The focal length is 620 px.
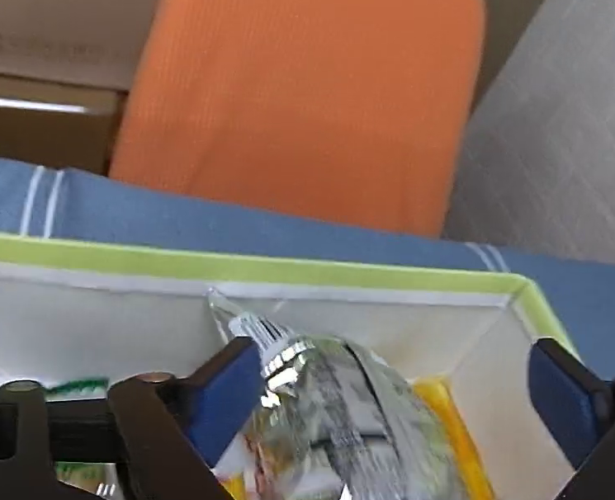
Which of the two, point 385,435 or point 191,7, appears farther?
point 191,7

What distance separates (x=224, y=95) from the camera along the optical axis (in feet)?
1.947

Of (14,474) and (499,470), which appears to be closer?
(14,474)

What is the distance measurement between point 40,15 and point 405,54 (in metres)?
0.415

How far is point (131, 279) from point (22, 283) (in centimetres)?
4.2

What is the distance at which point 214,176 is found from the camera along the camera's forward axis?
63.3 centimetres

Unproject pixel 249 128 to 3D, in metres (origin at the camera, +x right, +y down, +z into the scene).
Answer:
(-0.060, -0.123, 0.618)

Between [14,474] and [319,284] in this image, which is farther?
[319,284]

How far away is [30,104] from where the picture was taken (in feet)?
2.113

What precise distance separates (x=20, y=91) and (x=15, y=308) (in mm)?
523

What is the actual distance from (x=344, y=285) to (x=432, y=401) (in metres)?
0.114

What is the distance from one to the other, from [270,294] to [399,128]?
1.493 ft

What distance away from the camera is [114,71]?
69.2 centimetres

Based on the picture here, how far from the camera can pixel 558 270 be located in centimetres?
48.4

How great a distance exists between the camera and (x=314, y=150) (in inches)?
25.56

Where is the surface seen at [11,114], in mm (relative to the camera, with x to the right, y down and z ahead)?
(-348, -148, 644)

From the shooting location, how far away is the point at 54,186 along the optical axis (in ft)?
1.120

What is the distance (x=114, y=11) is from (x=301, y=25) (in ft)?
0.756

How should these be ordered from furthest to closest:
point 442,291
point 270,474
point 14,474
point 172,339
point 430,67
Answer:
point 430,67, point 442,291, point 172,339, point 270,474, point 14,474

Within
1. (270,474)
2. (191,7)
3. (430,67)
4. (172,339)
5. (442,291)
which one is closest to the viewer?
(270,474)

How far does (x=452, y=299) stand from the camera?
0.289 m

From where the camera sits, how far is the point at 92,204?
1.136 ft

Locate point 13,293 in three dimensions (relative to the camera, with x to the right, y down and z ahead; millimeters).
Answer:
(-111, 18, 214)
